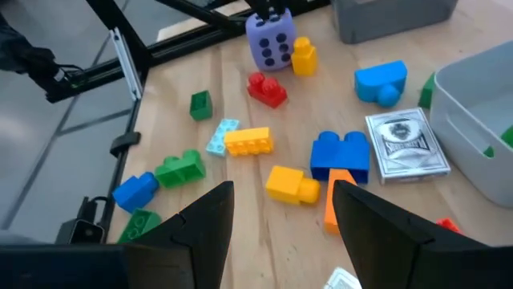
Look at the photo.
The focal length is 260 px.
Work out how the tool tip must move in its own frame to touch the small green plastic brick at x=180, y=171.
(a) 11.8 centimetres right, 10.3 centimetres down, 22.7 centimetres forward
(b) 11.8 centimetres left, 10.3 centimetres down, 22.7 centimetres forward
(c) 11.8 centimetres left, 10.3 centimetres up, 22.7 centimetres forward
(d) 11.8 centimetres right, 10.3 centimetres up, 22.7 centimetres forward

b

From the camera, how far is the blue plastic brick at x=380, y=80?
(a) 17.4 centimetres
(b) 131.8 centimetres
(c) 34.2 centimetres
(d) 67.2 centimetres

c

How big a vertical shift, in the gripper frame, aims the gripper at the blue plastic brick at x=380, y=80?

1.6 centimetres up

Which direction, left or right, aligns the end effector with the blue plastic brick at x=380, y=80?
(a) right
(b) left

a

